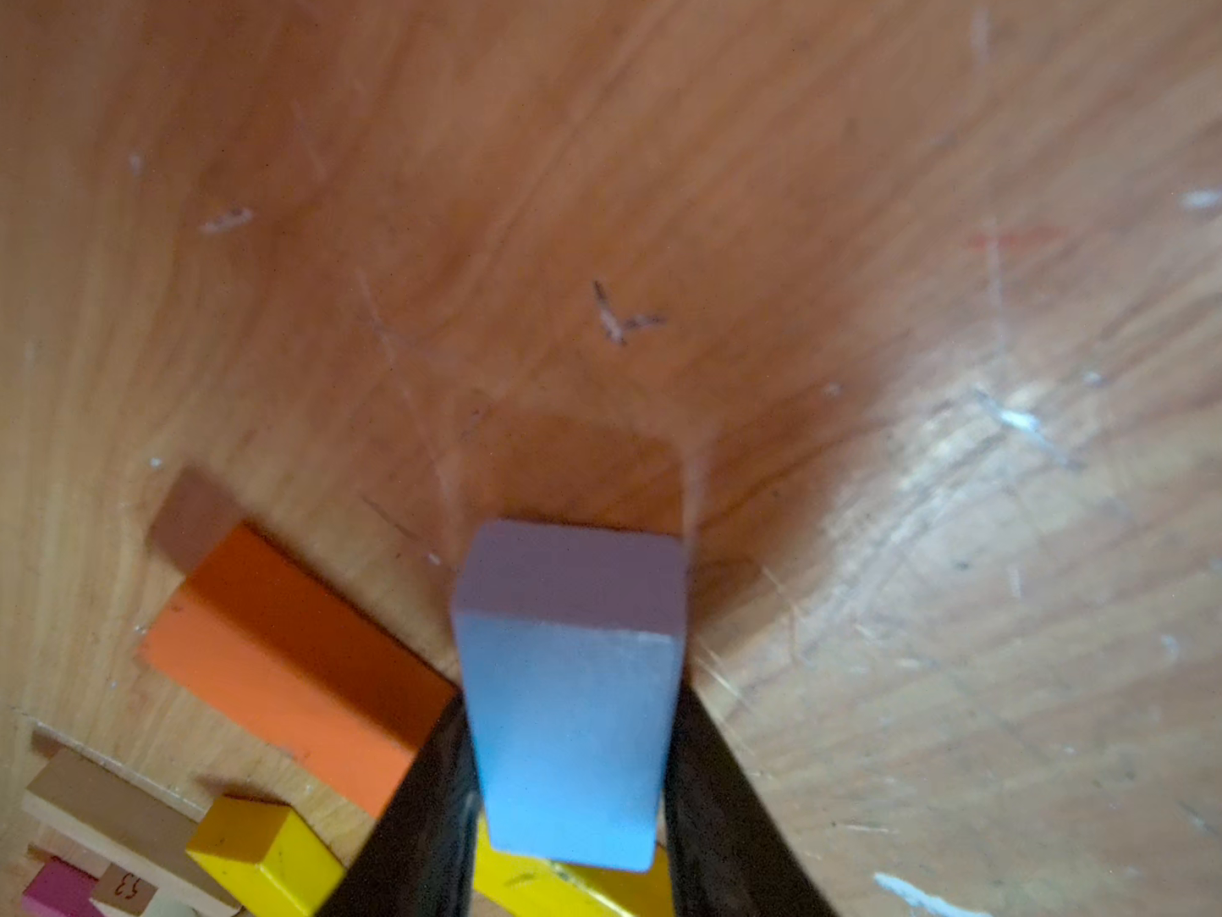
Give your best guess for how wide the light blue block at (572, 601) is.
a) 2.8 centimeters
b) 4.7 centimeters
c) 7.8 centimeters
a
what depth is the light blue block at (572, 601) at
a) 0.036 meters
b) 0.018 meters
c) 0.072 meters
c
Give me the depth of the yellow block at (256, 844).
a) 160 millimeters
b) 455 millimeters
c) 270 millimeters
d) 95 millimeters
a
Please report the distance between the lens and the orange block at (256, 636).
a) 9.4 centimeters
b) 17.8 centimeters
a
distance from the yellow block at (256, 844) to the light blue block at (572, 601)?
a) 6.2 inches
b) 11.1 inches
a
